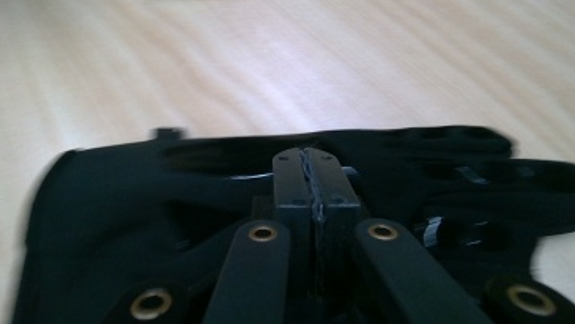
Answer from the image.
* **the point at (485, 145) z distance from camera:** 14 centimeters
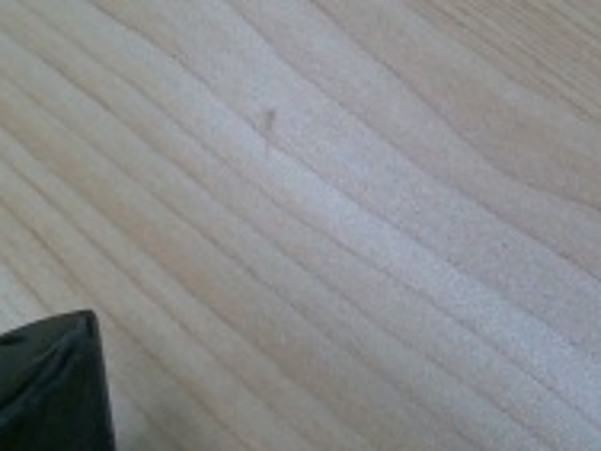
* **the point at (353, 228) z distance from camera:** 11 centimeters
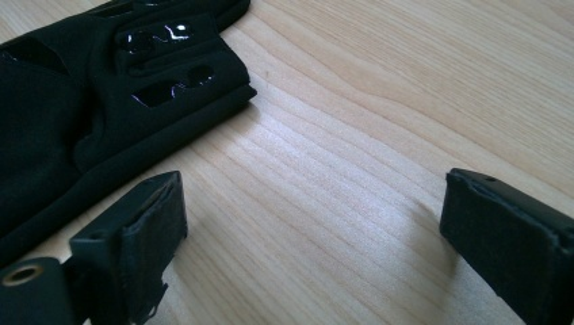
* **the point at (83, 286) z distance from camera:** 5 centimeters
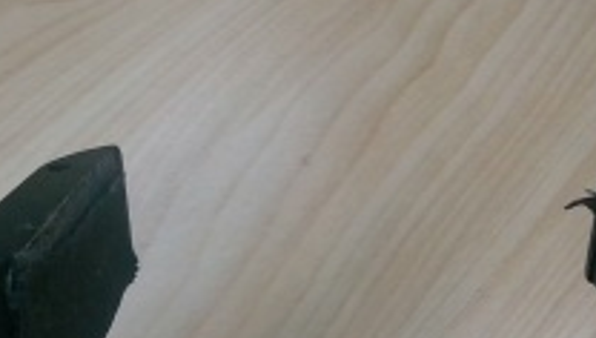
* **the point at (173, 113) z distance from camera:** 23 centimeters
